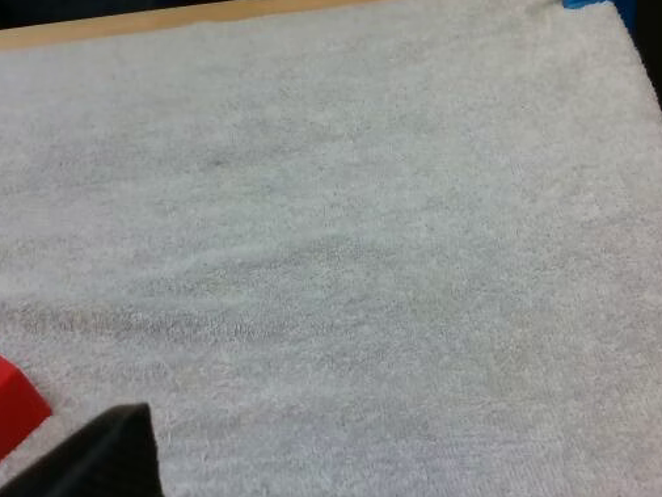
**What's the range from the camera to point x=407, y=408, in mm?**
379 mm

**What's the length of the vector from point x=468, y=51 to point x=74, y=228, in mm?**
301 mm

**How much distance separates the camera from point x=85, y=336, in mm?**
449 mm

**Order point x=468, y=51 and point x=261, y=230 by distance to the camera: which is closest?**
point x=261, y=230

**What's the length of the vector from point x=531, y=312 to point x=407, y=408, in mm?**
85 mm

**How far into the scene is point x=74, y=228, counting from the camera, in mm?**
517 mm

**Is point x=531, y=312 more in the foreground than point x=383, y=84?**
yes

